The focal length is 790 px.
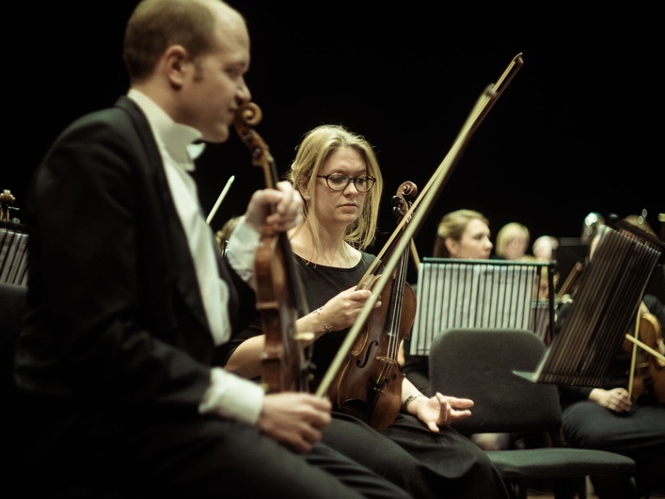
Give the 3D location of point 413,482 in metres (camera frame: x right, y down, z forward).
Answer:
(0.21, 0.59, 2.03)

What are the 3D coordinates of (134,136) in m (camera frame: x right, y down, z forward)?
(-0.32, -0.18, 1.29)

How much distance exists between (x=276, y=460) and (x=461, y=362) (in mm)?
1628

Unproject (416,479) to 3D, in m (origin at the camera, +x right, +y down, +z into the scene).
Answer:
(0.21, 0.59, 2.04)

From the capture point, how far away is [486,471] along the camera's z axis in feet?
7.04

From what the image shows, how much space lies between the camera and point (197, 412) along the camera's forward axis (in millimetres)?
1244

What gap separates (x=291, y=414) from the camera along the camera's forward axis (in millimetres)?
1287

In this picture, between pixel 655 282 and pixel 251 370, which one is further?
pixel 655 282

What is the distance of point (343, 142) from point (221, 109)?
1.06 meters

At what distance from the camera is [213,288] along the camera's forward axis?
4.53ft

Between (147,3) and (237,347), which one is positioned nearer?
(147,3)

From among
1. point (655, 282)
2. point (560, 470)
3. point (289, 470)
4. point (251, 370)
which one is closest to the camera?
point (289, 470)

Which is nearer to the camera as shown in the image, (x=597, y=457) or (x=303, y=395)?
(x=303, y=395)

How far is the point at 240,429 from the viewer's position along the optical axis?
4.14ft

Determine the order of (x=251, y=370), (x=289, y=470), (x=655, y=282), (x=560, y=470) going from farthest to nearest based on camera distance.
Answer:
(x=655, y=282) → (x=560, y=470) → (x=251, y=370) → (x=289, y=470)

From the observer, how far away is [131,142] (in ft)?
4.16

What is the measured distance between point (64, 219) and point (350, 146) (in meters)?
1.36

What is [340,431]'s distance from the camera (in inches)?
81.5

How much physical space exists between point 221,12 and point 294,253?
1.10m

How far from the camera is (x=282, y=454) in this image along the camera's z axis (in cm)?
128

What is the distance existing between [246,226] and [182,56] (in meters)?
0.38

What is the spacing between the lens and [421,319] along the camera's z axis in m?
3.50

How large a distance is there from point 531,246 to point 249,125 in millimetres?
6489
